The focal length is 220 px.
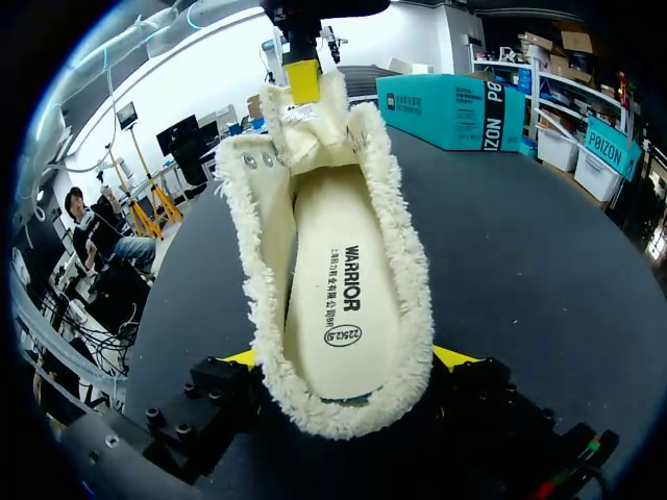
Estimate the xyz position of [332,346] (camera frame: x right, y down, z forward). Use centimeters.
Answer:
(-0.6, 3.3, 8.4)

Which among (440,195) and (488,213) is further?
(440,195)

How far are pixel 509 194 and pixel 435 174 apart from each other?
10.3cm

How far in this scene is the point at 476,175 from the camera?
24.9cm

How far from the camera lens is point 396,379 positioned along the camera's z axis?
0.198ft

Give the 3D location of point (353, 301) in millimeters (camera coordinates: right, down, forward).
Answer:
(3, 16, 96)

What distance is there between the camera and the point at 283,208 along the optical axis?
0.397ft

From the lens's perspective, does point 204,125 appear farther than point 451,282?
Yes

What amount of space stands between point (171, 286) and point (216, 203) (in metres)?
0.172

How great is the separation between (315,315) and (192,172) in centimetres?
269.8

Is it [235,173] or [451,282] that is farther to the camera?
[451,282]

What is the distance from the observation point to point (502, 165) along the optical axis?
0.278 metres

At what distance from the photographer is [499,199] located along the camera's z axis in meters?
0.203

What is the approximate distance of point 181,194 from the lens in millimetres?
2367

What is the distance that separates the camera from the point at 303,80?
0.110 metres

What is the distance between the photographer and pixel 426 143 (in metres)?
0.362

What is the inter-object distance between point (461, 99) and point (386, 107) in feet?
0.909
